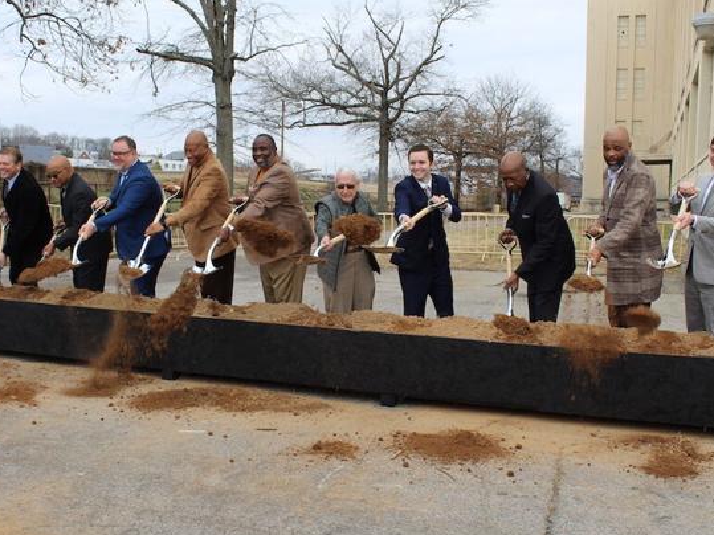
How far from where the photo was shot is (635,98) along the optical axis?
159ft

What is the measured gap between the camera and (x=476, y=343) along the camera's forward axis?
5.23 metres

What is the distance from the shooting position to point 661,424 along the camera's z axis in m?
5.05

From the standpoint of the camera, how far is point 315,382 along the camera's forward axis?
5.69 meters

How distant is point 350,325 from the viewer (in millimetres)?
5721

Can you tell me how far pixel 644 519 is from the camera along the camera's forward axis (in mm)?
3679

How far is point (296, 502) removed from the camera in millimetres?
3835

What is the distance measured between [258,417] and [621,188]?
9.03ft

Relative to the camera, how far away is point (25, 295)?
22.9 ft

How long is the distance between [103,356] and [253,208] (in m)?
1.61

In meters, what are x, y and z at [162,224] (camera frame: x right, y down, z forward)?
(-1.56, -0.34, 6.72)

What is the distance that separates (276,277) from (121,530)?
3637 mm

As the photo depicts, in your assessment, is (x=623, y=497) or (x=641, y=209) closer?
(x=623, y=497)

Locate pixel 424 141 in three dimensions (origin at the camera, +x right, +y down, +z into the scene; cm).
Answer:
(278, -521, 3507)

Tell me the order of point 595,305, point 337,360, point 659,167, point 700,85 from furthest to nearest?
1. point 659,167
2. point 700,85
3. point 595,305
4. point 337,360

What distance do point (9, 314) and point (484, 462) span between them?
426 cm

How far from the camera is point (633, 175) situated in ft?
18.1

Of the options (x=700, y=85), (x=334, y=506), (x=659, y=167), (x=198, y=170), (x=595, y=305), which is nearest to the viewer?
(x=334, y=506)

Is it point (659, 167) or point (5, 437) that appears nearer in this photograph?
point (5, 437)

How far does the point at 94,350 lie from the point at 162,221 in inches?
47.6

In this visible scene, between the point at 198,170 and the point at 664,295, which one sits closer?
the point at 198,170

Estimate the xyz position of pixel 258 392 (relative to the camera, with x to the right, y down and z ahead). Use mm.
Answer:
(-676, 863, 5788)

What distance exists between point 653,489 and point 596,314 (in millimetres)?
6853
